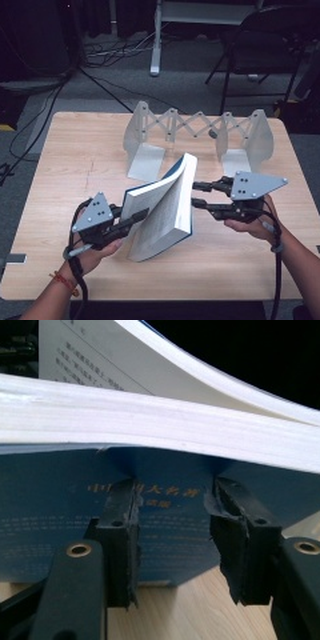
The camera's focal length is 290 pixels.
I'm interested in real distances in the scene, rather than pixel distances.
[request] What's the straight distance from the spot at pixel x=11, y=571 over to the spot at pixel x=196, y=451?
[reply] ~195 millimetres.
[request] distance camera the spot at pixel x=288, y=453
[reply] ~103 millimetres.
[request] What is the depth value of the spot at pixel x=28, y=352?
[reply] ~212 millimetres.
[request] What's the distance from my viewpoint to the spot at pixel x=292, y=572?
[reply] ~63 millimetres.
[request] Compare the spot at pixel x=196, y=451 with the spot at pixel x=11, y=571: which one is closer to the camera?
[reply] The spot at pixel x=196, y=451.
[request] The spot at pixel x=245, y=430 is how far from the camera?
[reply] ~100 millimetres.
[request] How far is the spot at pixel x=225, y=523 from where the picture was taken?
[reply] ~86 millimetres.
